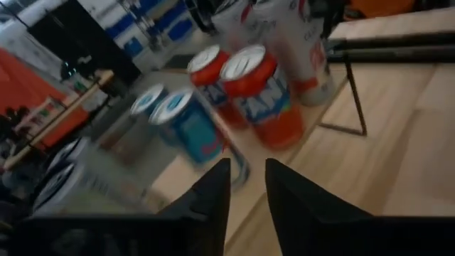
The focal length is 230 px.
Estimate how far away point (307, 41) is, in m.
0.26
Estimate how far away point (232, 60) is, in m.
0.26
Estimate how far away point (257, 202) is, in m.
0.27
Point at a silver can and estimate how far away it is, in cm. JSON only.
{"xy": [291, 33], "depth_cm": 25.0}
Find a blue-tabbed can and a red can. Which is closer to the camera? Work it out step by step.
Blue-tabbed can: at (188, 128), depth ~ 23.2 cm
Red can: at (206, 64), depth ~ 30.1 cm
Depths: 23.2 < 30.1
Closer: blue-tabbed can
